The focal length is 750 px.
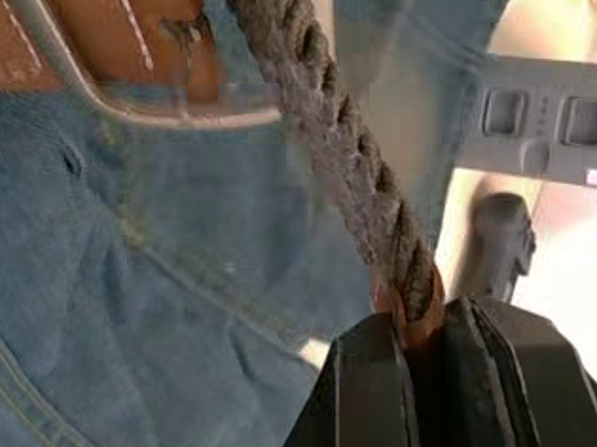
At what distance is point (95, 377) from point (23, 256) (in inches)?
2.60

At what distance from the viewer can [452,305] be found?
0.284 feet

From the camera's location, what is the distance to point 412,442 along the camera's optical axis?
0.07 m

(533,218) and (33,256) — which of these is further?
(533,218)

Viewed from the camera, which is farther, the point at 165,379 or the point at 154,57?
the point at 165,379

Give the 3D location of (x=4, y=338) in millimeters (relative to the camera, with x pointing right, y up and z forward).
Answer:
(-87, -34, 228)

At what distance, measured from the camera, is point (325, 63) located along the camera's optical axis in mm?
94

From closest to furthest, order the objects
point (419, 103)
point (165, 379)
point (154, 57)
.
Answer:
point (154, 57)
point (165, 379)
point (419, 103)

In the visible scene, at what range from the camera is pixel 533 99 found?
0.47m

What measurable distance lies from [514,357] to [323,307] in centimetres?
29.6

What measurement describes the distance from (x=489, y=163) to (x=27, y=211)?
349mm

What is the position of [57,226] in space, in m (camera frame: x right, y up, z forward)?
(-0.072, -0.001, 0.233)

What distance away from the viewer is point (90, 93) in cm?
12.7

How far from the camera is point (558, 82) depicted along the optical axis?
465 mm

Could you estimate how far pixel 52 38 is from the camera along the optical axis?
0.393 feet

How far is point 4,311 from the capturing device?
223 mm

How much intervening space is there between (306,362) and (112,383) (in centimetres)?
11.4
